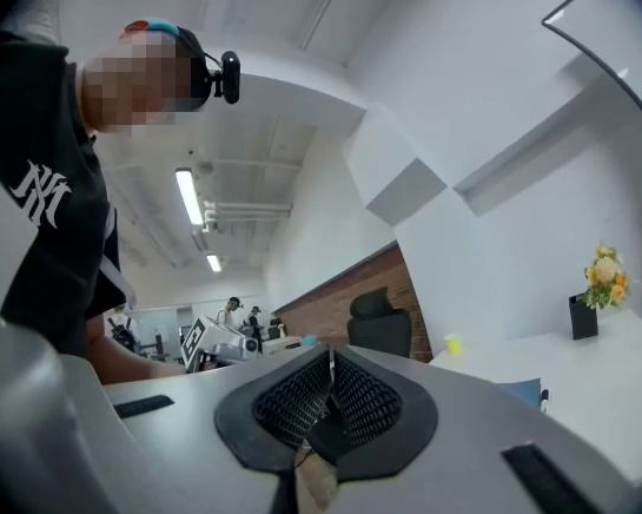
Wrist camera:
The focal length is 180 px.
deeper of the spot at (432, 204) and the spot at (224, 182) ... the spot at (224, 182)
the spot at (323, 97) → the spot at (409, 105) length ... 20 in
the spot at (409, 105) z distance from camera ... 31 in
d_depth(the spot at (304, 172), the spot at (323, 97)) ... 56 in
